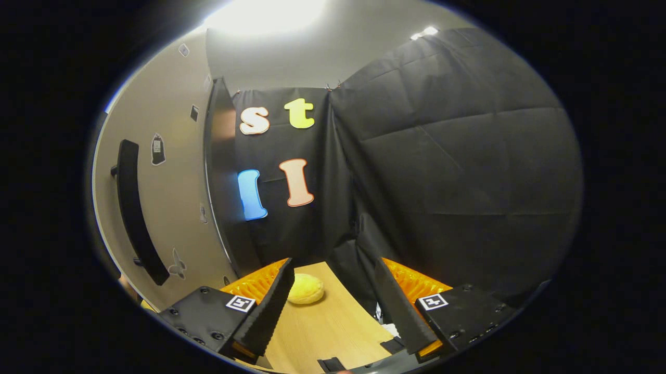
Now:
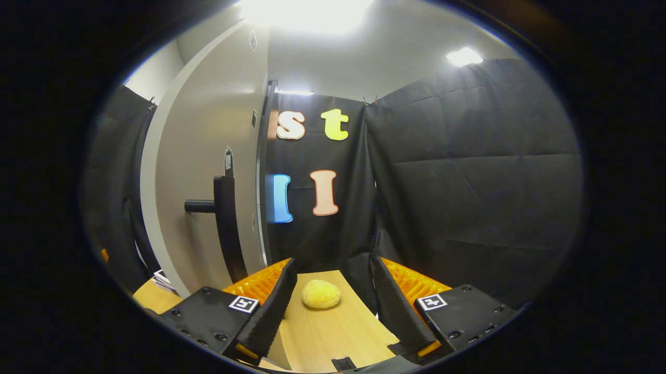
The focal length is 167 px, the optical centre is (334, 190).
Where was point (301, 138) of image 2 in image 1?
[266, 132]
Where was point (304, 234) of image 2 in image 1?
[282, 228]
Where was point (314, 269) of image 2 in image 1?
[300, 263]
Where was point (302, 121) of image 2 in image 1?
[265, 115]
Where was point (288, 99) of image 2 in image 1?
[250, 96]
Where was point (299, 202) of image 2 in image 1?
[272, 196]
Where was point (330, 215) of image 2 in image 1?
[306, 204]
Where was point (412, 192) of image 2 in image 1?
[384, 168]
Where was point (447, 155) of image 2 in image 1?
[414, 122]
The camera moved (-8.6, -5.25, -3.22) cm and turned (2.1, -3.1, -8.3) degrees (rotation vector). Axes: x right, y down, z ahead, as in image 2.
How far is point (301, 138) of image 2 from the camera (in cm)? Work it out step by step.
In image 1: (266, 132)
Lens distortion: too large to triangulate
Depth by eye ≈ 85.0 cm
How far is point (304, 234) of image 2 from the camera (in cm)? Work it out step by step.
In image 1: (282, 228)
Lens distortion: too large to triangulate
Depth by eye ≈ 81.9 cm
